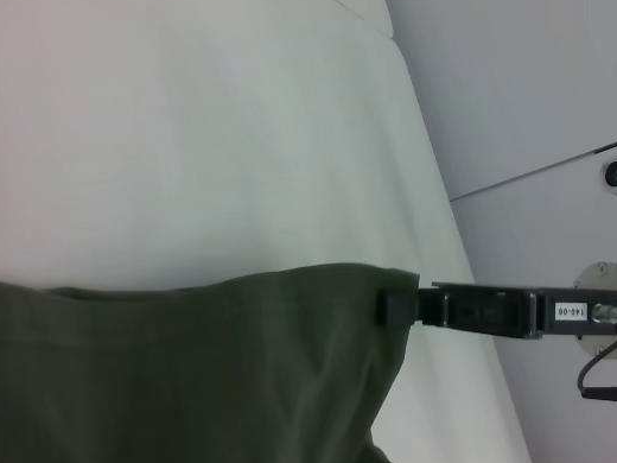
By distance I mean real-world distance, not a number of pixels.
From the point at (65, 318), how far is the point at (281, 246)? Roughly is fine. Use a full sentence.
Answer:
The distance separating the point at (65, 318) and the point at (281, 246) is roughly 20 centimetres.
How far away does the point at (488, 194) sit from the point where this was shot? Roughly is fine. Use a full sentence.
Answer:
From the lens, the point at (488, 194) is about 83 centimetres away.
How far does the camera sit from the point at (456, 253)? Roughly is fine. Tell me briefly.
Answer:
The depth of the point at (456, 253) is 79 centimetres.
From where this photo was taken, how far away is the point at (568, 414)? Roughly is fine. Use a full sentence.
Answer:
The range from the camera to the point at (568, 414) is 80 centimetres.
